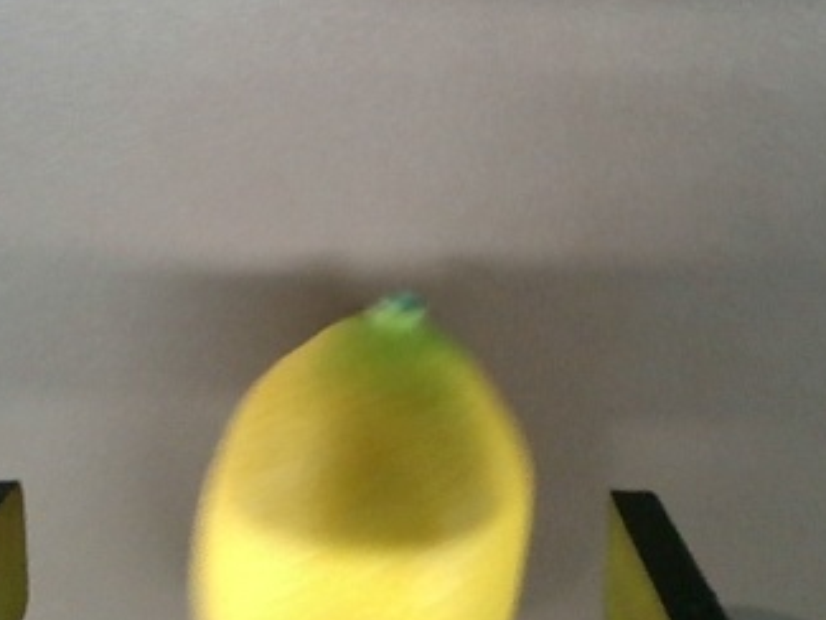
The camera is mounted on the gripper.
**Exercise: find the lateral displacement from the fingertips to the lemon near (362, 539). (Unit: centimeters) Reply in plain English.**
0.8 cm to the right.

